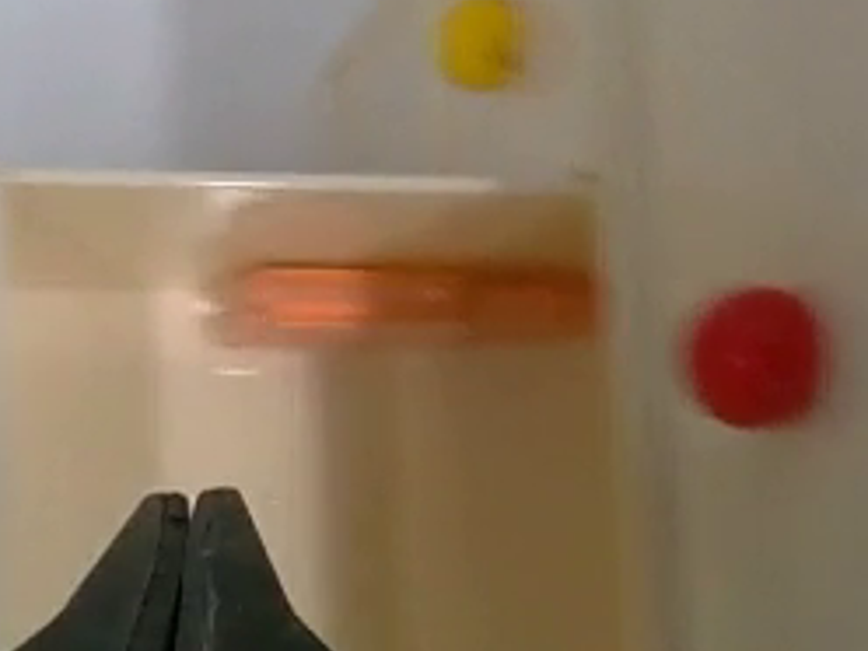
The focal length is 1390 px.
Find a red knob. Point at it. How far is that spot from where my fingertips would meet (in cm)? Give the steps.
Where the fingertips would meet: pixel (196, 525), depth ~ 14.9 cm
Red knob: pixel (754, 337), depth ~ 17.6 cm
Forward = object depth - fingertip depth = 17.6 - 14.9 = 2.7 cm
Right of the fingertips ~ 7.0 cm
Down from the fingertips ~ -2.0 cm
Straight-line distance = sqrt(forward**2 + right**2 + down**2) = sqrt(2.7**2 + 7.0**2 + (-2.0)**2) = 7.8 cm
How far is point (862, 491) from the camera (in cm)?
16.6
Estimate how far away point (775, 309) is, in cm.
17.7
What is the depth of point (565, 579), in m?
0.246
